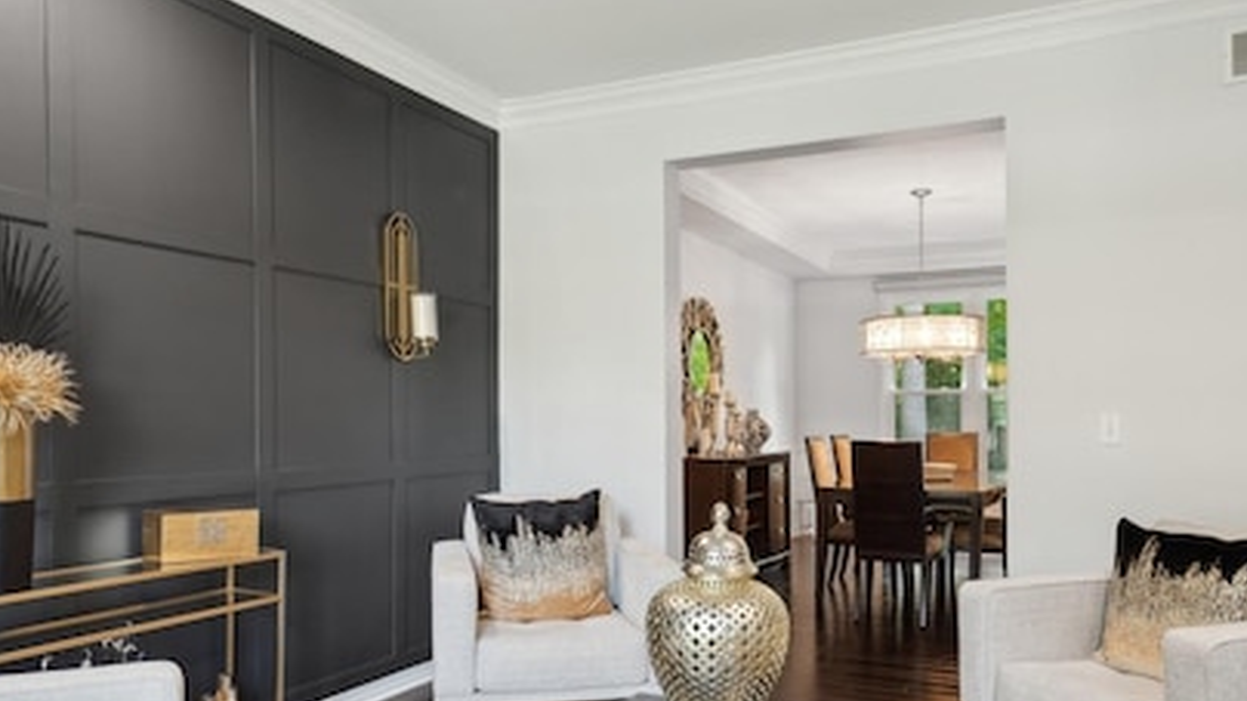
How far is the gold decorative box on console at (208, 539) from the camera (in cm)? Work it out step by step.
Edge pixels: (141, 537), (260, 534)
Actual span ≈ 35.1 cm
Span in the image = √((260 - 141)² + (537 - 534)²) = 119 px
Focal length ≈ 960 px
Distance = focal length × actual span / span in the image = 960 × 35.1 / 119 = 283.2 cm
